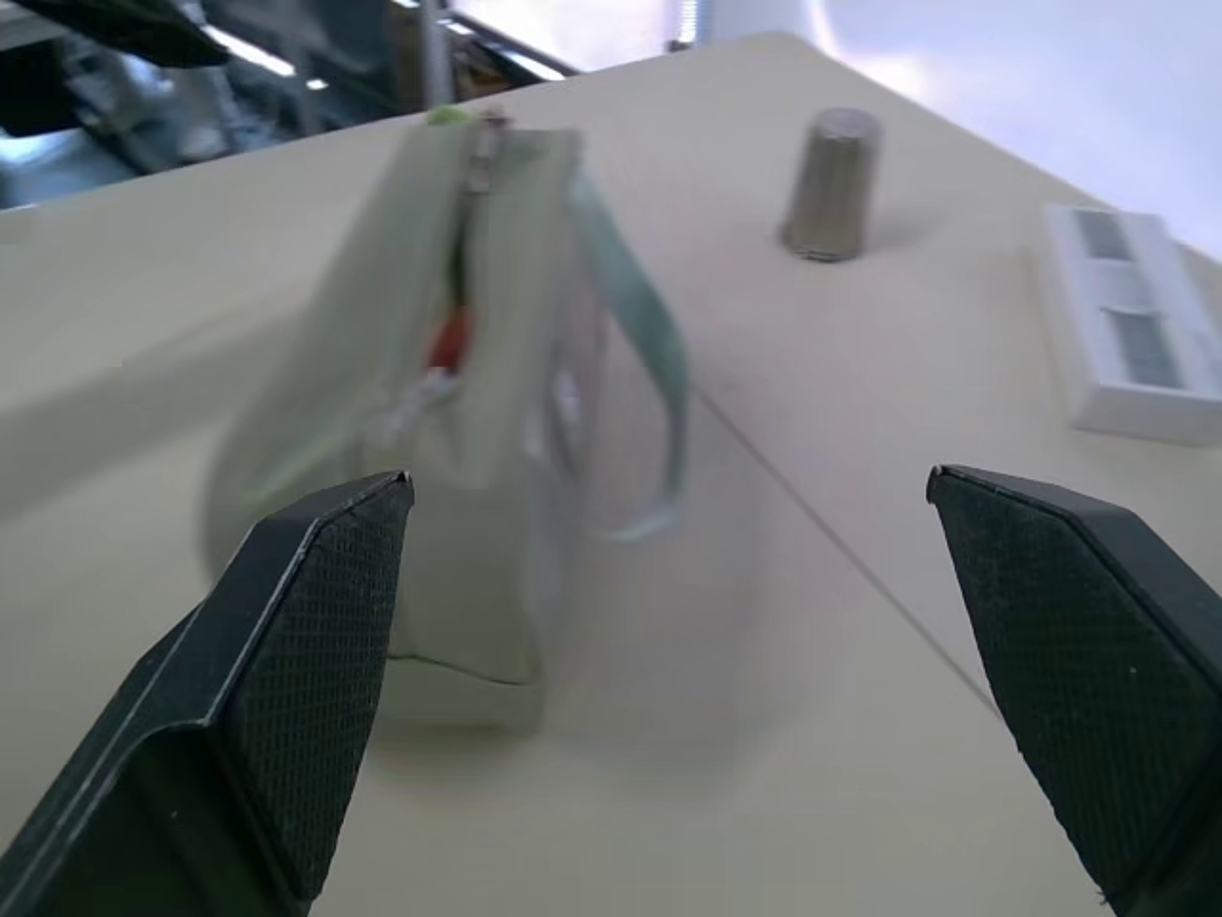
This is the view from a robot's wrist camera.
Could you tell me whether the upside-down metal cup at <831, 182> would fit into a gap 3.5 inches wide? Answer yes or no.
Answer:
Yes
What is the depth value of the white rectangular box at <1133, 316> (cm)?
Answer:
~42.9 centimeters
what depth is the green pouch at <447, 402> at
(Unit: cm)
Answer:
~23.3 centimeters
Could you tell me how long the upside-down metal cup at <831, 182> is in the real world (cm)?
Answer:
~9.6 centimeters
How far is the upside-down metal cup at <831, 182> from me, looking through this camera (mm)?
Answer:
~487 millimeters
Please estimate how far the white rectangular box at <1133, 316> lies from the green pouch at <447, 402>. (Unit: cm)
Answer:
~40.8 centimeters
